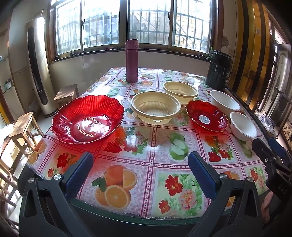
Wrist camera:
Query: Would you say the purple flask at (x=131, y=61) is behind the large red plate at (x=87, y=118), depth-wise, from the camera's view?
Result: yes
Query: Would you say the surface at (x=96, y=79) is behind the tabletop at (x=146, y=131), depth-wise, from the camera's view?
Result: yes
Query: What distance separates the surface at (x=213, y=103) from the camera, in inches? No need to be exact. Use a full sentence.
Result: The camera is separated from the surface at (x=213, y=103) by 14 inches.
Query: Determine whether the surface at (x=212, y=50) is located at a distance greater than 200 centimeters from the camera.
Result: no
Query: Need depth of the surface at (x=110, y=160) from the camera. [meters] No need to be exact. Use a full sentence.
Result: In camera coordinates, the surface at (x=110, y=160) has a depth of 0.21 meters.
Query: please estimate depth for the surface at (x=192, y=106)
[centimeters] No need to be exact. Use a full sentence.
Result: The camera is separated from the surface at (x=192, y=106) by 34 centimeters.
